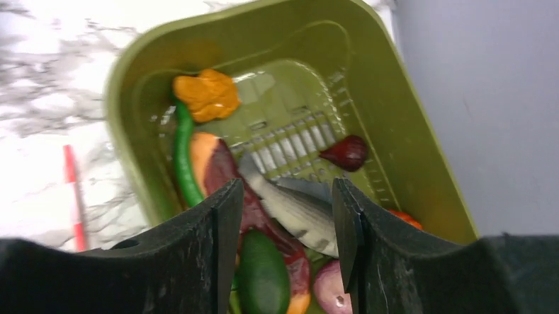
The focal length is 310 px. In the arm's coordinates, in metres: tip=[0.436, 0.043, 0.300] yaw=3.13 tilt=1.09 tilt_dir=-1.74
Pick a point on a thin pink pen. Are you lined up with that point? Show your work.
Thin pink pen: pixel (71, 181)
Going straight down, the gripper lands at: (234, 197)
Error right in the image ~ -0.188 m
Error up in the image ~ 0.018 m
Image right, in the arm's axes = (cos(yaw), sin(yaw)) = (cos(3.13), sin(3.13)) = (-1.000, 0.012)
Image up, in the arm's axes = (-sin(yaw), cos(yaw)) = (-0.012, -1.000)
Move = error right * image right + error up * image up = -0.188 * (-1.000, 0.012) + 0.018 * (-0.012, -1.000) = (0.188, -0.020) m
Target = tip + move = (0.436, 0.043) + (0.188, -0.020) = (0.624, 0.023) m
Distance to move = sqrt(0.188**2 + (-0.020)**2) = 0.189 m
Lined up (within 0.02 m)? 0.189 >= 0.02, so no
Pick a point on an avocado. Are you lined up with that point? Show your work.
Avocado: pixel (263, 280)
Going straight down, the gripper lands at: (234, 197)
Error right in the image ~ 0.024 m
Error up in the image ~ -0.087 m
Image right, in the arm's axes = (cos(yaw), sin(yaw)) = (cos(3.13), sin(3.13)) = (-1.000, 0.012)
Image up, in the arm's axes = (-sin(yaw), cos(yaw)) = (-0.012, -1.000)
Move = error right * image right + error up * image up = 0.024 * (-1.000, 0.012) + (-0.087) * (-0.012, -1.000) = (-0.023, 0.087) m
Target = tip + move = (0.436, 0.043) + (-0.023, 0.087) = (0.413, 0.130) m
Distance to move = sqrt((-0.023)**2 + 0.087**2) = 0.090 m
Lined up (within 0.02 m)? 0.090 >= 0.02, so no
